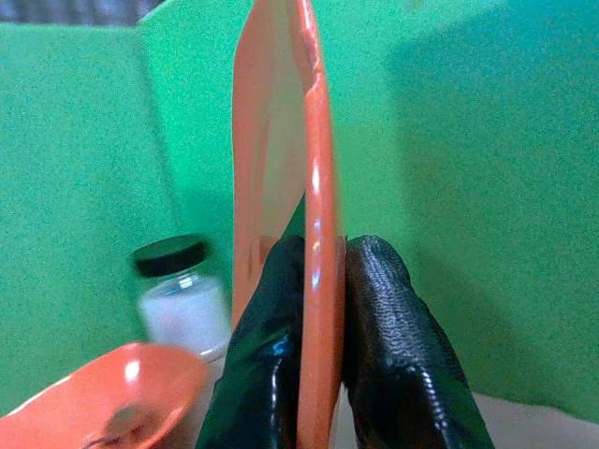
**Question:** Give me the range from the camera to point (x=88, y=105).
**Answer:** 52.5 centimetres or so.

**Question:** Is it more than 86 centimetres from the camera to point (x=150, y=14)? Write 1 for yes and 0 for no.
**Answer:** 0

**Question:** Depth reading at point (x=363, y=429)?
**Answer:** 6.1 centimetres or so.

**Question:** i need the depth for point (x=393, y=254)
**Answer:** Its depth is about 7.8 centimetres.

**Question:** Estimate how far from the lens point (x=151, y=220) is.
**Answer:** I'd say 57.8 centimetres.

